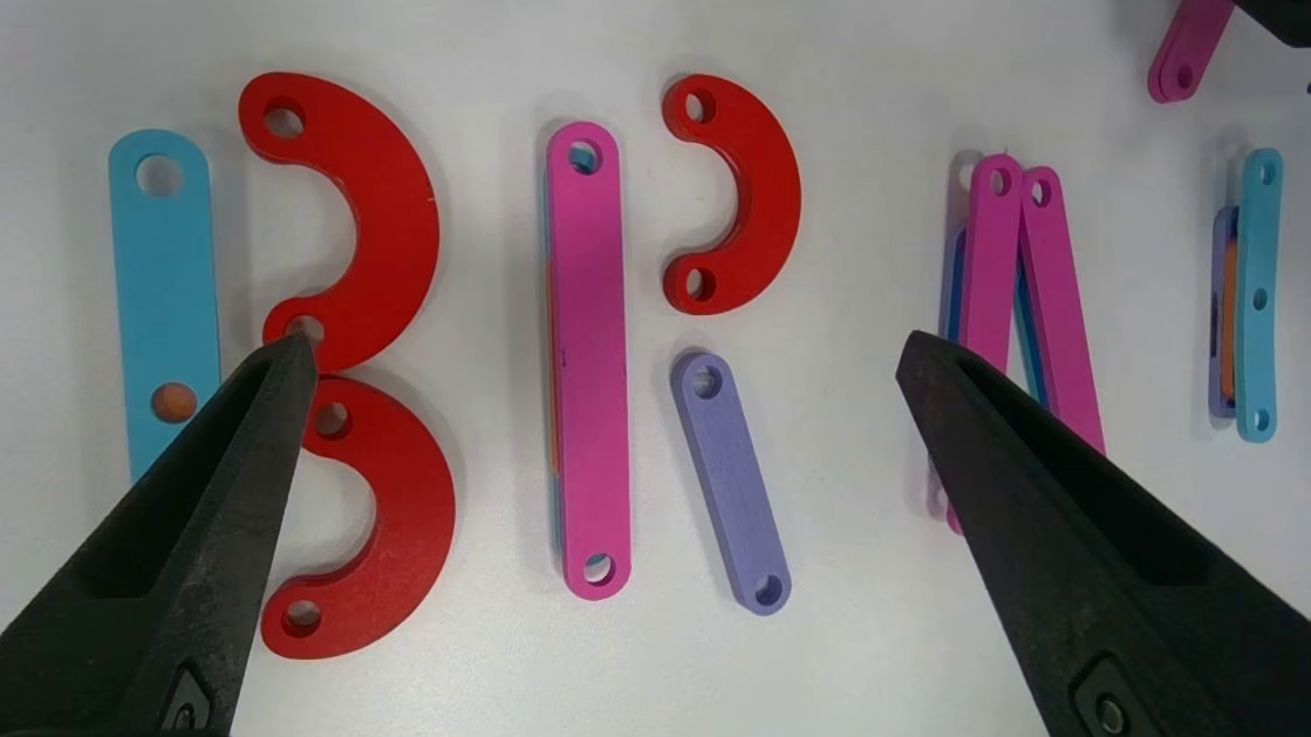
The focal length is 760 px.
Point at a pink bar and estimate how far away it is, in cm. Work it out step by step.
Pixel: (585, 192)
Edge pixels: (581, 122), (596, 599)
Size in the image = sqrt((596 - 581)**2 + (599 - 122)**2) = 477 px
Actual size ~ 13.1 cm
Depth = focal length * actual size / size in the image = 760 * 13.1 / 477 = 20.9 cm
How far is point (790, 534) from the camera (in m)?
0.248
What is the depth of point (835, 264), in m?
0.245
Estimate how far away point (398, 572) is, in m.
0.196
